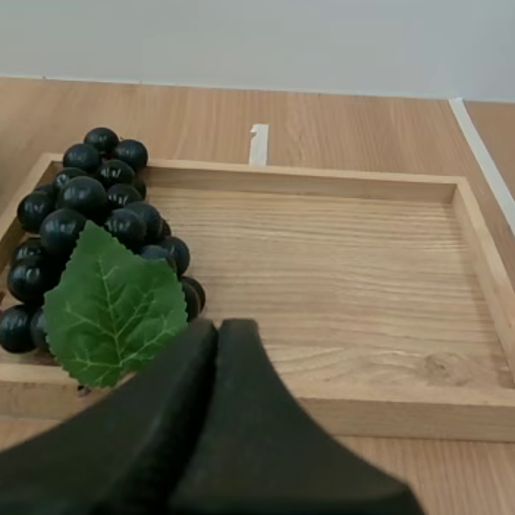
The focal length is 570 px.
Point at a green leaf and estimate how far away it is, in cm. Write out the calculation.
Location: (115, 308)
Edges: (76, 379), (144, 260)
Apparent size = sqrt((144 - 76)**2 + (379 - 260)**2) = 137 px
Physical size ~ 5.0 cm
Distance = focal length * physical size / apparent size = 570 * 5.0 / 137 = 20.8 cm
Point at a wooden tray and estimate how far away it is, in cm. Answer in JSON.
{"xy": [373, 282], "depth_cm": 29.7}
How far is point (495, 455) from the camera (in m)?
0.232
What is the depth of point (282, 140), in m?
0.422
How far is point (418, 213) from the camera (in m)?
0.344
